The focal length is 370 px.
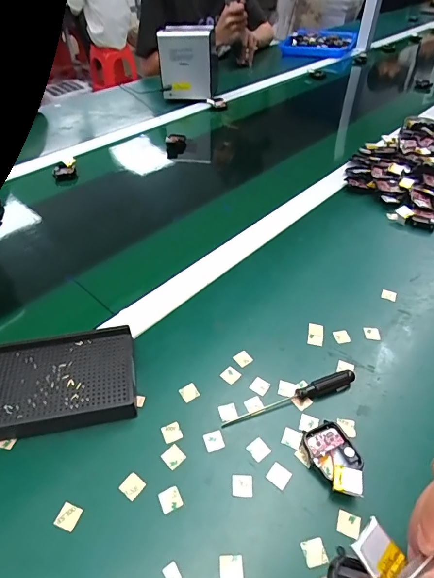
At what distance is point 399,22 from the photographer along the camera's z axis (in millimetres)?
2222

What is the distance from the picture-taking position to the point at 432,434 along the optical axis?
32.2cm

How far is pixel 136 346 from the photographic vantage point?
0.384 m

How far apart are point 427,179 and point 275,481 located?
54.0 cm

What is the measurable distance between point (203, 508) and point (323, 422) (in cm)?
12.2

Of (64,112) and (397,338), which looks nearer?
(397,338)

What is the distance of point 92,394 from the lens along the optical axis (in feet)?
1.090

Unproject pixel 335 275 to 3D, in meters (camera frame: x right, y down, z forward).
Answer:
(0.150, -0.018, 0.470)

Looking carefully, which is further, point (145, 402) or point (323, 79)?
point (323, 79)

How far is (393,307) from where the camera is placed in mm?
429

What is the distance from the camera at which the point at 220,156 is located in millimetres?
1417

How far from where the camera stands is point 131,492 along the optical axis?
0.289 metres

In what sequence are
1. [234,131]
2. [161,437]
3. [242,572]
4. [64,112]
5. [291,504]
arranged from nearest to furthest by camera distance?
1. [242,572]
2. [291,504]
3. [161,437]
4. [64,112]
5. [234,131]

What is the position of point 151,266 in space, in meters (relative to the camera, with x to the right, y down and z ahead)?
(-0.111, -0.038, 0.624)

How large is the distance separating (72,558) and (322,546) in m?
0.176

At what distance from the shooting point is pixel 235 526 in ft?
0.898

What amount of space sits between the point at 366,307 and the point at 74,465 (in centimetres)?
33.8

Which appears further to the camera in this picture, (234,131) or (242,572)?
(234,131)

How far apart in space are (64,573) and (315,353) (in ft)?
0.906

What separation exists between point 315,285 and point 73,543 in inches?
13.68

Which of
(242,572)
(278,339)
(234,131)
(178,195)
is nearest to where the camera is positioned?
(242,572)

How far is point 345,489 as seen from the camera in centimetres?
27.8

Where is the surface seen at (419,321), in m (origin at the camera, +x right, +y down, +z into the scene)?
(0.227, 0.036, 0.416)
